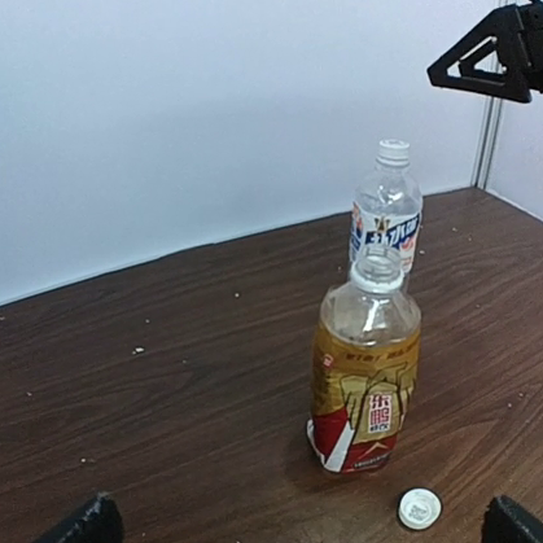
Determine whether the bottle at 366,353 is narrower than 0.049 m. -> No
